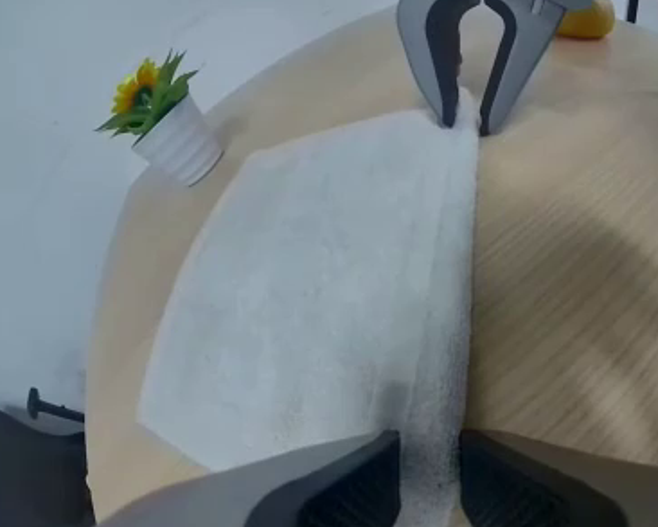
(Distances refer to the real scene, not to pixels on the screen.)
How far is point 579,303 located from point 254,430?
0.598 feet

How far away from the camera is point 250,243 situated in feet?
0.689

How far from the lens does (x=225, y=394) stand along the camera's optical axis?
0.160 metres

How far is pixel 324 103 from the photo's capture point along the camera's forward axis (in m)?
0.343

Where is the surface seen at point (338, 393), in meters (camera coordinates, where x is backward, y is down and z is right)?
(-0.126, 0.063, 0.002)

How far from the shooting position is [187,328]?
8.13 inches

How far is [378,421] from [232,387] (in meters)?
0.094

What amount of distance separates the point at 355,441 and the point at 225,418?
103 mm

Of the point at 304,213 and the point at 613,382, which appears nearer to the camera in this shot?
the point at 613,382

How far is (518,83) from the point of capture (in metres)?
0.134

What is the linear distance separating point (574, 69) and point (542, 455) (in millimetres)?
343

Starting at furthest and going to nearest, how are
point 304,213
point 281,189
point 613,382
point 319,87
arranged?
point 319,87 → point 281,189 → point 304,213 → point 613,382

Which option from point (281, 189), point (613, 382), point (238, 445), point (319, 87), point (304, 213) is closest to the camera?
point (613, 382)

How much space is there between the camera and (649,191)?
0.087 meters

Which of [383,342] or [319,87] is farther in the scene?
[319,87]

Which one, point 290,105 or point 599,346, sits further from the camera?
point 290,105

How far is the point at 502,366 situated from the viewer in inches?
3.68

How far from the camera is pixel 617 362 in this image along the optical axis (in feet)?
0.213

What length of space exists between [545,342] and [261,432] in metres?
0.153

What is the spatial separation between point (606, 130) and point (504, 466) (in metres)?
0.232

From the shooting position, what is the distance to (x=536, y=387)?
0.081 m

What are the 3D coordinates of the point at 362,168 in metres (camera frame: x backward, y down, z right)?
(-0.202, -0.071, 0.022)

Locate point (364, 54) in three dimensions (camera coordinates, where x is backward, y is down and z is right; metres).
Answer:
(-0.418, -0.357, 0.035)
